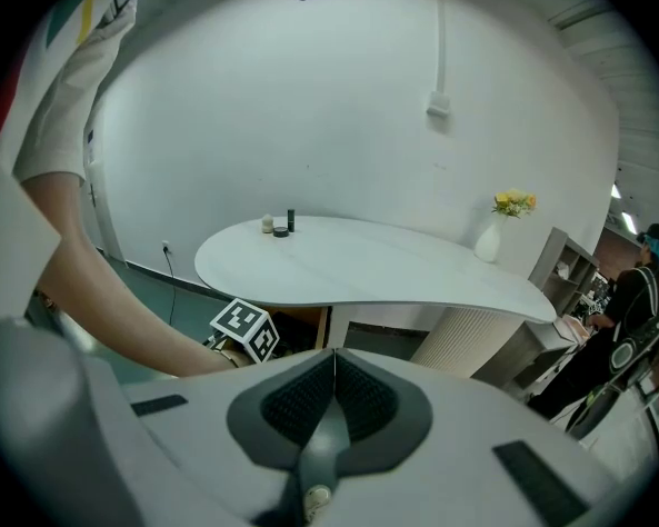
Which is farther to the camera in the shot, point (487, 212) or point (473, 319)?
point (487, 212)

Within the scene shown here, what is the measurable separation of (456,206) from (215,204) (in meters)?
1.295

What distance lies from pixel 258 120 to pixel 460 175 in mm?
970

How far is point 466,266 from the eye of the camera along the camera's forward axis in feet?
1.521

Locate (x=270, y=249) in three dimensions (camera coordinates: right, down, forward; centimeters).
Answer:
(-15.3, -3.6, 42.3)

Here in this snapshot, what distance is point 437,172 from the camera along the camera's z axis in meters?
0.618

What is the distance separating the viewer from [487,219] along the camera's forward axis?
65.2 centimetres

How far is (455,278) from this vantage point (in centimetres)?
38.3

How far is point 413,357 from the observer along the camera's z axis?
754 millimetres

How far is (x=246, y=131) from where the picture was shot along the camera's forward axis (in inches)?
25.78

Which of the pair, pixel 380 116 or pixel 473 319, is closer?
pixel 473 319

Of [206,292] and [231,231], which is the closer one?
[231,231]

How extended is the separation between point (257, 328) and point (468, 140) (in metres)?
1.007

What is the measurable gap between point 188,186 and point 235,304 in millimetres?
1086

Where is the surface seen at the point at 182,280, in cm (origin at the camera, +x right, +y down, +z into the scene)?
(-134.9, 15.3, 126.4)

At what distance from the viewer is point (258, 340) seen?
228 mm

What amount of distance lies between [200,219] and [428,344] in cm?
146.6

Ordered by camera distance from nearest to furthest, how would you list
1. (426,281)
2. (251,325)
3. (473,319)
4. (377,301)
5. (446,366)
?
1. (251,325)
2. (377,301)
3. (426,281)
4. (473,319)
5. (446,366)

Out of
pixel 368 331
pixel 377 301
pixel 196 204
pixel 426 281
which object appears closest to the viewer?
pixel 377 301

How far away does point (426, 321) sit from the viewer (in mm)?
1033

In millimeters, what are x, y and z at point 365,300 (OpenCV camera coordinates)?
(62, 65, 283)

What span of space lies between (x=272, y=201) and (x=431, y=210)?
77.8 cm

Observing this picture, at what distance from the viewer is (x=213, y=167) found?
0.757m
